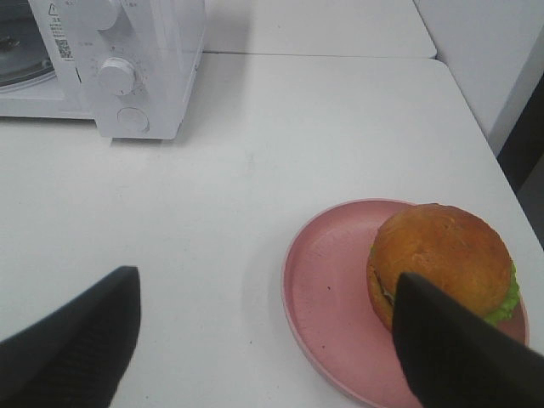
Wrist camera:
Need to know how much deeper the spot at pixel (155, 203) is than the spot at pixel (218, 289).
7.2 cm

Need to know how much deeper the spot at pixel (138, 35) is than the spot at pixel (441, 218).
10.6 cm

Need to know how much deeper the spot at pixel (529, 87) is than the spot at pixel (381, 252).
17.0 cm

what is distance between the spot at pixel (529, 87) and the spot at pixel (138, 35)
44.3 cm

What's the distance between the spot at pixel (218, 289) and the spot at pixel (148, 137)?
22.8 cm

